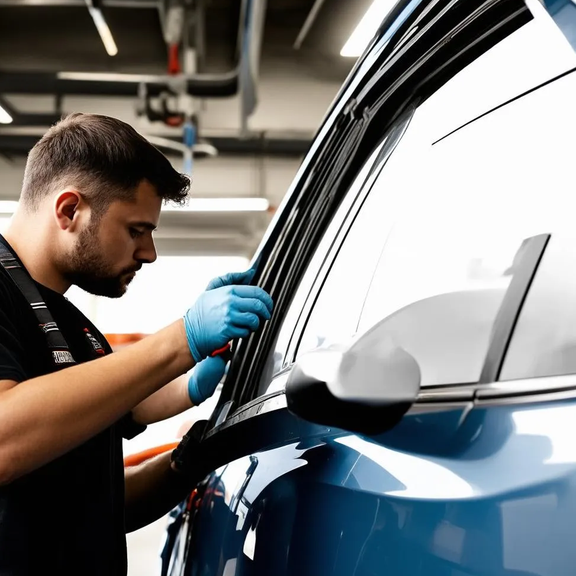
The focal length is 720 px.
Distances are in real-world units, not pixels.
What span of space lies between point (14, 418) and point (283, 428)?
455 mm

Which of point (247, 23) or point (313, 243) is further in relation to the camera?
point (247, 23)

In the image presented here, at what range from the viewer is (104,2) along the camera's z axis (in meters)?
8.93

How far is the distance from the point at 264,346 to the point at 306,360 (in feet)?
2.87

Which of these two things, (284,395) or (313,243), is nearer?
(284,395)

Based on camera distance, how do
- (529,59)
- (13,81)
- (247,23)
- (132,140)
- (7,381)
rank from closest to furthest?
(529,59) < (7,381) < (132,140) < (247,23) < (13,81)

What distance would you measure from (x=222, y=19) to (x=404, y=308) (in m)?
10.1

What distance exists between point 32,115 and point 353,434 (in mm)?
11014

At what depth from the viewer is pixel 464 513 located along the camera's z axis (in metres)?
0.57

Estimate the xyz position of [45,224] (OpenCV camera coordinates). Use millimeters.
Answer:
(-550, -144, 1627)

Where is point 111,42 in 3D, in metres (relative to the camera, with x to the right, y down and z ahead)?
(-2.37, -3.30, 9.62)

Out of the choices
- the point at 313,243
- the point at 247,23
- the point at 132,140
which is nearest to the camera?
the point at 313,243

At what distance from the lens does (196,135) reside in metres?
10.2

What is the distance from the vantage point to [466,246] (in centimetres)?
73

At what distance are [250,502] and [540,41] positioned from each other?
76 centimetres

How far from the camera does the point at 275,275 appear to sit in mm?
1631

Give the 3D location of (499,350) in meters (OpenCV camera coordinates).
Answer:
(0.18, 0.05, 0.59)

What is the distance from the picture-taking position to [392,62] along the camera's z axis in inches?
39.3

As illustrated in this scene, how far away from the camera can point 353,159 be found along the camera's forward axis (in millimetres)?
1254

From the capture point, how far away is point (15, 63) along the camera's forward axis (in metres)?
10.4

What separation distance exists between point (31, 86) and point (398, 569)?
31.6 feet

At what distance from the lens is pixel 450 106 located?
91cm

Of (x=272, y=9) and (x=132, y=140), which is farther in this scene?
(x=272, y=9)
